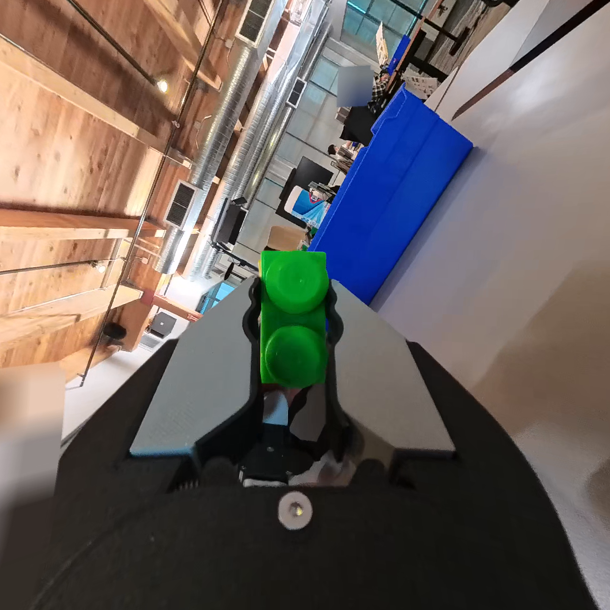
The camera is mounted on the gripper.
Operator: Depth check: is the blue bin at (391,200) in front of point (3,257) from the camera's point of view?
Robot: Yes
Operator: Depth check: is point (434,75) in front of point (303,413) from the camera's point of view?
Robot: No
Operator: Depth check: is the tabletop at (535,261) in front of point (109,243) from the camera's point of view?
Robot: Yes
Operator: Depth check: is point (248,367) in front of the green block at (292,318) from the camera's point of view?
Robot: Yes
Operator: Depth check: is point (248,495) in front of point (36,110) from the camera's point of view?
Robot: Yes
Operator: Compute the norm of the vector from the blue bin at (391,200) to the green block at (292,318). Answer in inches.
Robot: Around 10.8 in
